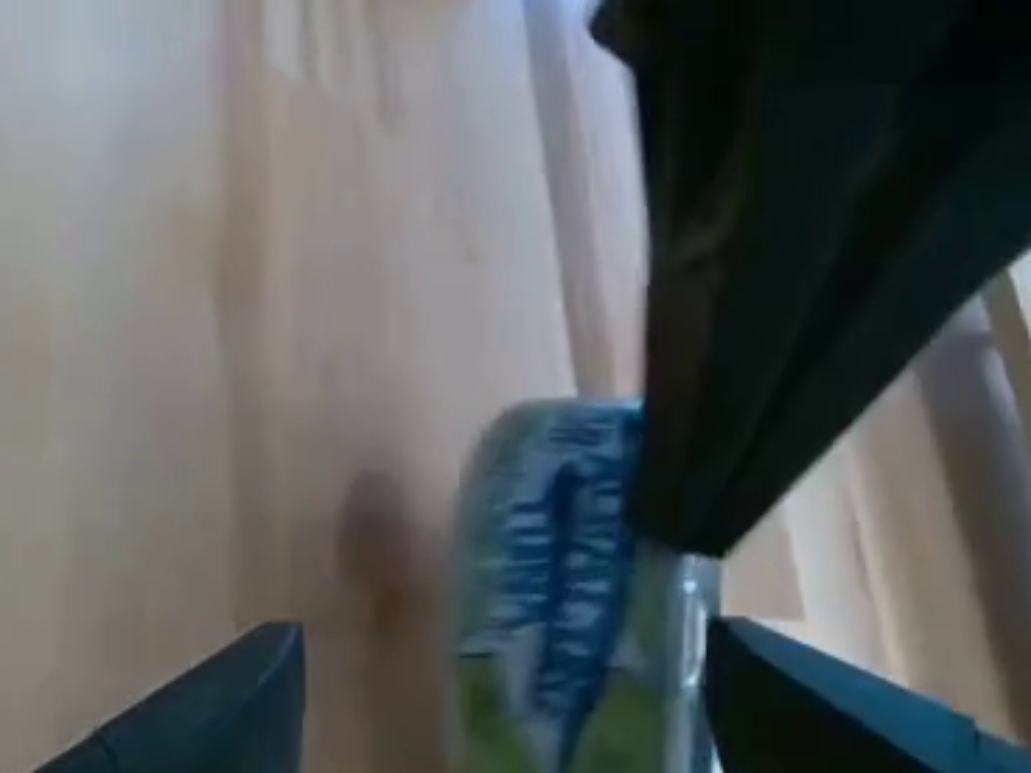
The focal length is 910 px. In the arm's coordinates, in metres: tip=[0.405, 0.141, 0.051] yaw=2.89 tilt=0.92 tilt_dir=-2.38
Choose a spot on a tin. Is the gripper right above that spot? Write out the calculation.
Tin: pixel (584, 653)
Going straight down, the gripper lands at: (286, 720)
Offset right in the picture ≈ 0.013 m
Offset up in the picture ≈ 0.002 m
Picture right, in the arm's axes = (cos(yaw), sin(yaw)) = (cos(2.89), sin(2.89)) = (-0.969, 0.249)
Picture up, in the arm's axes = (-sin(yaw), cos(yaw)) = (-0.249, -0.969)
Move = offset right × picture right + offset up × picture up = 0.013 × (-0.969, 0.249) + 0.002 × (-0.249, -0.969) = (-0.013, 0.001) m
Goal = tip + move = (0.405, 0.141) + (-0.013, 0.001) = (0.392, 0.142) m
Length of the move = √((-0.013)² + 0.001²) = 0.013 m
Lined up (within 0.02 m)? 0.013 < 0.02, so yes
